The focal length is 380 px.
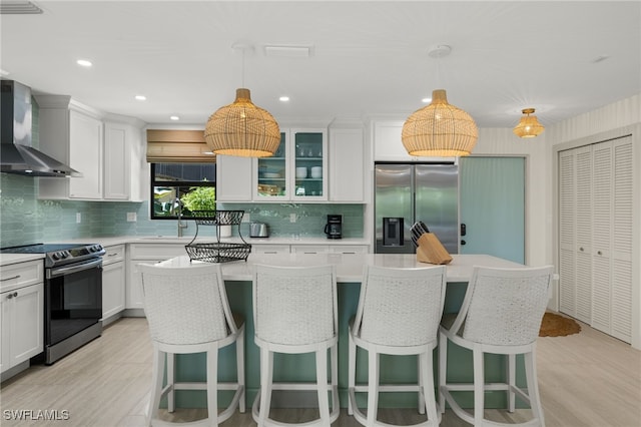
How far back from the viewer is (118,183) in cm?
454

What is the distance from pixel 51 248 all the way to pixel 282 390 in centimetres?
252

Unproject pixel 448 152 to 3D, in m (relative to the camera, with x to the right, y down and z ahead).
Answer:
(0.84, -0.40, 2.46)

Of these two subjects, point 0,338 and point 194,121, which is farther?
point 194,121

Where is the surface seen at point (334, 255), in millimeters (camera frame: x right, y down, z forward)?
(108, 332, 2992)

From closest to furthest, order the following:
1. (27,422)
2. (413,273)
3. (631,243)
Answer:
(413,273), (27,422), (631,243)

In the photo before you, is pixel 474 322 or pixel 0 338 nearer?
pixel 474 322

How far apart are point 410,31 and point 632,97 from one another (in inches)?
111

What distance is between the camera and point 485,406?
2.47 meters

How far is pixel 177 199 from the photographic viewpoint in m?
5.09

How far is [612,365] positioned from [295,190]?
355cm

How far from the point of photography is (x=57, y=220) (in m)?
4.10

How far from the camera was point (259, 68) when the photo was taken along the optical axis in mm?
2986

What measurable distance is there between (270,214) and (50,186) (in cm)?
244

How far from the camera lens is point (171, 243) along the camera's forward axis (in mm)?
4367

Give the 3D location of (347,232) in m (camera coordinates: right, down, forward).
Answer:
(0.35, 0.25, 5.01)

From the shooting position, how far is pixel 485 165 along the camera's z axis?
16.6 ft

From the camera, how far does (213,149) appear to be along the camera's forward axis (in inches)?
94.6

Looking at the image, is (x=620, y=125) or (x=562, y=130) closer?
(x=620, y=125)

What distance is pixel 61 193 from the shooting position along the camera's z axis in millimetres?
3846

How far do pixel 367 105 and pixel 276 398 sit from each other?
2940 millimetres

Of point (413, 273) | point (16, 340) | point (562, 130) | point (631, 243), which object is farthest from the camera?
point (562, 130)

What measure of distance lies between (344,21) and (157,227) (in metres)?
3.87
